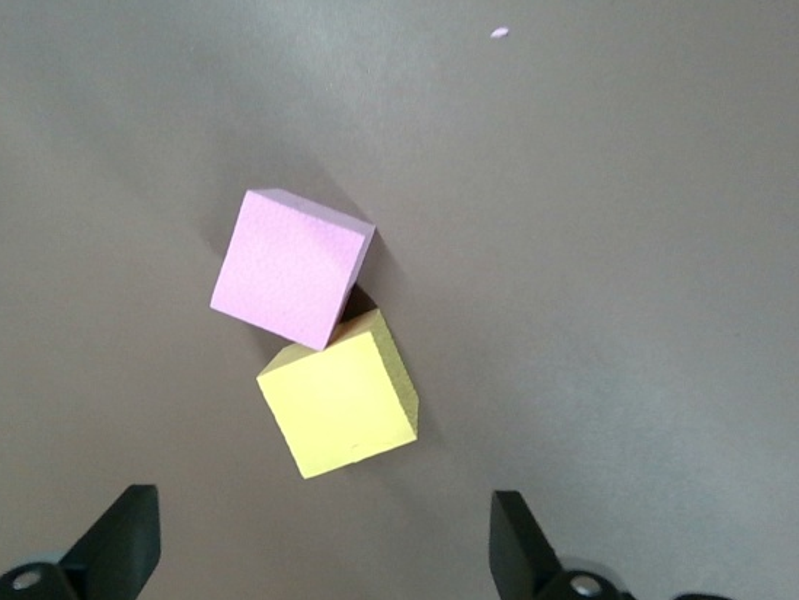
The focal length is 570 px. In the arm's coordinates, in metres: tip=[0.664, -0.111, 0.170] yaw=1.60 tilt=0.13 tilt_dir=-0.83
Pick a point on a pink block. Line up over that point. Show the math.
Pink block: at (291, 267)
Where the gripper would land: (363, 392)
Offset right in the image ≈ -0.031 m
Offset up in the image ≈ 0.062 m
Image right, in the arm's axes = (cos(yaw), sin(yaw)) = (cos(1.60), sin(1.60)) = (-0.029, 1.000)
Image up, in the arm's axes = (-sin(yaw), cos(yaw)) = (-1.000, -0.029)
Move = offset right × image right + offset up × image up = -0.031 × (-0.029, 1.000) + 0.062 × (-1.000, -0.029) = (-0.061, -0.033) m
New position = tip + move = (0.664, -0.111) + (-0.061, -0.033) = (0.603, -0.144) m
Length of the move = √((-0.061)² + (-0.033)²) = 0.069 m
Already lined up (within 0.02 m)? 0.069 ≥ 0.02, so no
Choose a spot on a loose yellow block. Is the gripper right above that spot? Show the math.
Loose yellow block: at (338, 412)
Where the gripper would land: (363, 392)
Offset right in the image ≈ -0.012 m
Offset up in the image ≈ -0.011 m
Image right, in the arm's axes = (cos(yaw), sin(yaw)) = (cos(1.60), sin(1.60)) = (-0.029, 1.000)
Image up, in the arm's axes = (-sin(yaw), cos(yaw)) = (-1.000, -0.029)
Move = offset right × image right + offset up × image up = -0.012 × (-0.029, 1.000) + (-0.011) × (-1.000, -0.029) = (0.011, -0.012) m
New position = tip + move = (0.664, -0.111) + (0.011, -0.012) = (0.675, -0.123) m
Length of the move = √(0.011² + (-0.012)²) = 0.016 m
Lined up (within 0.02 m)? 0.016 < 0.02, so yes
